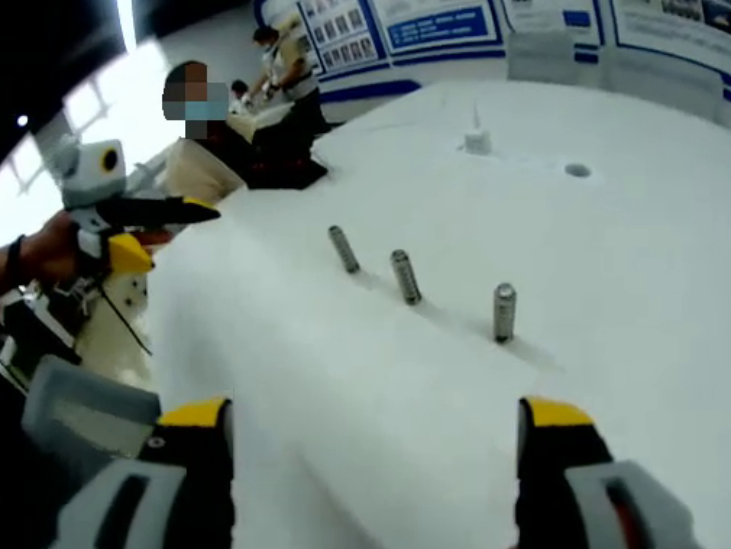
What's the camera depth reading for the spot at (599,180), in centimeters? Roughly is fine.
Answer: 31cm
how far between the spot at (343,181) and the spot at (139,109)
(in centimeters) Roughly is fine.
Answer: 420cm
Compare the depth of the spot at (578,384) and the spot at (516,83). Which is farther?
Answer: the spot at (516,83)
Say which is more distant from the camera: the spot at (343,181) or the spot at (139,109).
Answer: the spot at (139,109)
What is the distance between the spot at (246,297) and the spot at (516,83), measured point to point, in centimeters? Roughly is fine.
Answer: 98cm
Camera distance of the spot at (246,297), in centimeters? Roughly is fine.
Answer: 37cm
depth from camera for the spot at (342,274)
(in centimeters) Roughly is fine.
Answer: 34cm
